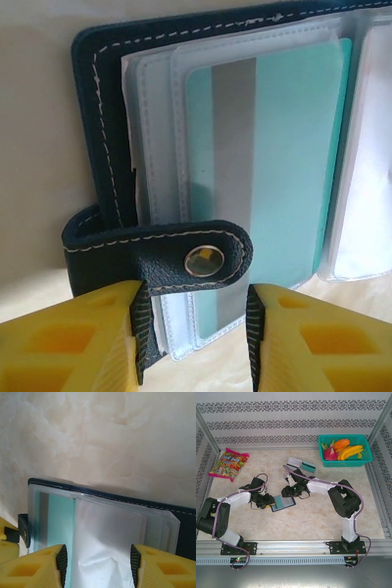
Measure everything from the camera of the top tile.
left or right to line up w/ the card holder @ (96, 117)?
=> Should be left.
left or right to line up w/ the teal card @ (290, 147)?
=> Should be right.
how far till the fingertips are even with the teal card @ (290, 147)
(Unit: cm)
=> Roughly 2.8 cm ahead of the tips.
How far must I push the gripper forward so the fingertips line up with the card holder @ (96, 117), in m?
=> 0.006 m or so.
